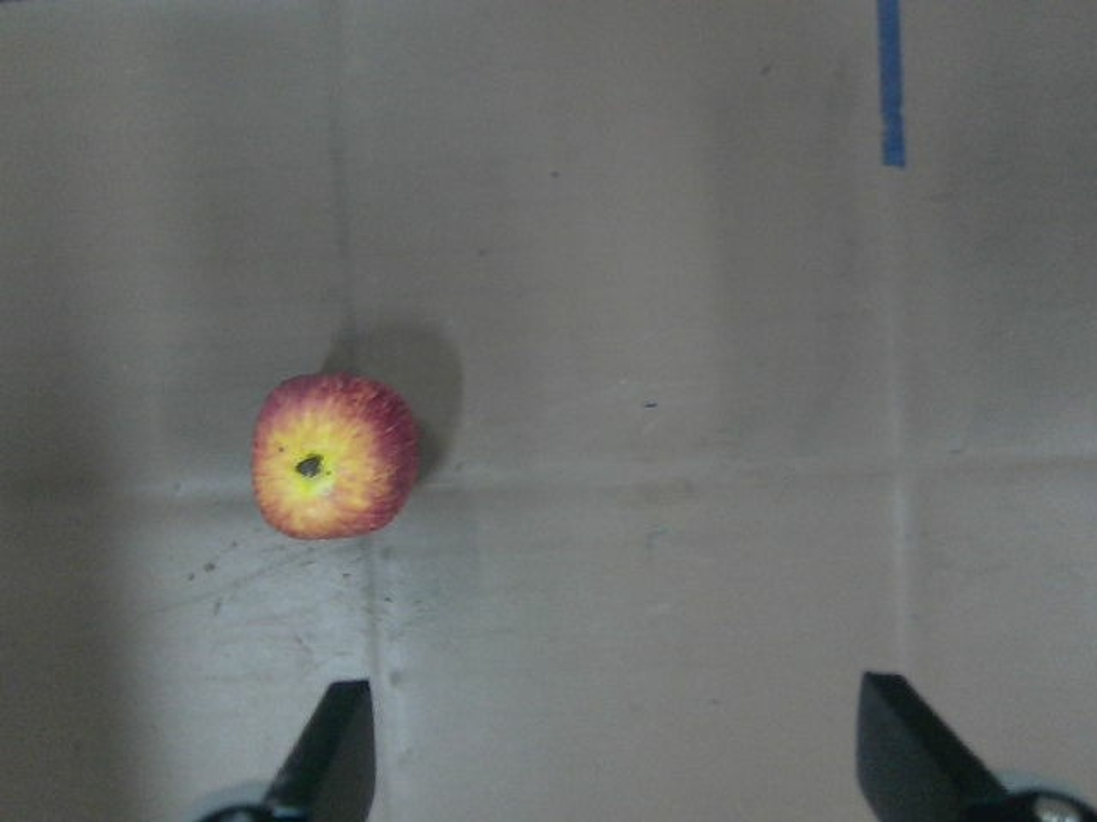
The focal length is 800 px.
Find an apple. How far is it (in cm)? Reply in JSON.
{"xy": [336, 435], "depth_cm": 30.7}
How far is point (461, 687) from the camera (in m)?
0.374
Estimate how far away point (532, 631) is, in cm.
37.2
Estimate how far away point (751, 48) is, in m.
0.352
